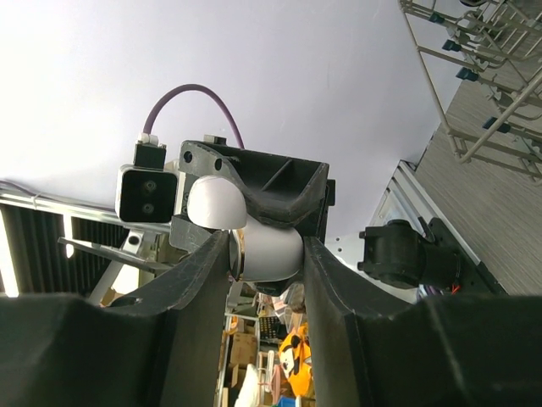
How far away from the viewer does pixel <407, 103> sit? 0.674 metres
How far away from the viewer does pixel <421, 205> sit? 0.630 metres
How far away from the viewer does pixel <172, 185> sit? 0.254 metres
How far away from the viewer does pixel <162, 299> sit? 0.074 metres
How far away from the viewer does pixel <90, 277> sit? 4.067 metres
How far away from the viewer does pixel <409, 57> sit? 0.627 metres
